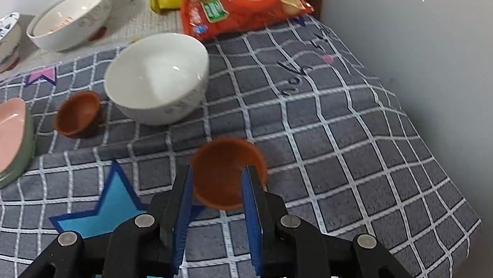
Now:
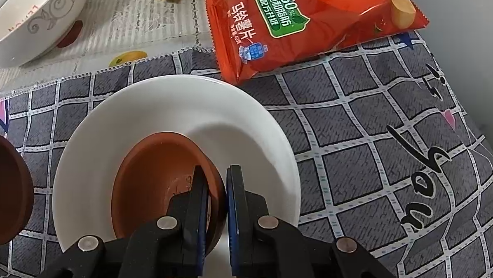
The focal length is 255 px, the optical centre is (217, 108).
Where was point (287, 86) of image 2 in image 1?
[220, 47]
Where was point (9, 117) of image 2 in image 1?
[58, 76]
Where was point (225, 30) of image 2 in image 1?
[188, 21]
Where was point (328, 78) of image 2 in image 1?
[244, 43]
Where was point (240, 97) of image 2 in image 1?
[189, 38]
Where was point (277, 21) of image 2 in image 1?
[212, 15]
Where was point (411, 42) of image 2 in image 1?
[304, 23]
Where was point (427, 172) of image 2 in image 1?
[297, 76]
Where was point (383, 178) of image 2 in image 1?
[269, 81]
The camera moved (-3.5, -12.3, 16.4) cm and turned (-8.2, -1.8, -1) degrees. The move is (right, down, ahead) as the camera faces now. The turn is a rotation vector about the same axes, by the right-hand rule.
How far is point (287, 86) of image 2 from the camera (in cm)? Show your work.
Same point in image 1: (220, 47)
Lens distortion: small
Without the rotation = (220, 47) rotated by (8.2, 1.8, 1) degrees = (230, 7)
Disparity in y = 7 - 86 = -79 px
Pixels from centre = 7 - 108 = -101 px
Depth = (focal length * move down - pixels from centre * move ahead) / disparity = (255 * (-12.3) - (-101) * 16.4) / (-79) = (-3136.5 - (-1656.4)) / (-79) = -1480.1 / (-79) = 18.7 cm
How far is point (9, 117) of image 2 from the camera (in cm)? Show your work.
Same point in image 1: (58, 76)
Lens distortion: too large to triangulate
Estimated depth ≈ 21.2 cm
